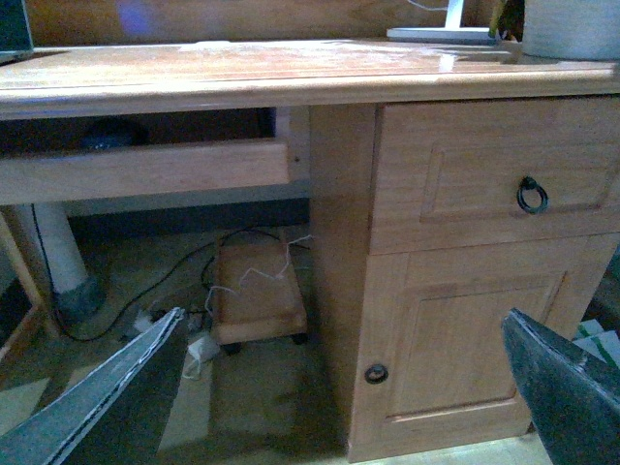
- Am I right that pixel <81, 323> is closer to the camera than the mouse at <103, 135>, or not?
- No
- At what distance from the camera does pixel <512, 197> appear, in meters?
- 0.493 m
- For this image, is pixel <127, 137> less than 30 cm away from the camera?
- No
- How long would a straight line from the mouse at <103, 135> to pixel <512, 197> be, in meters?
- 0.485 m
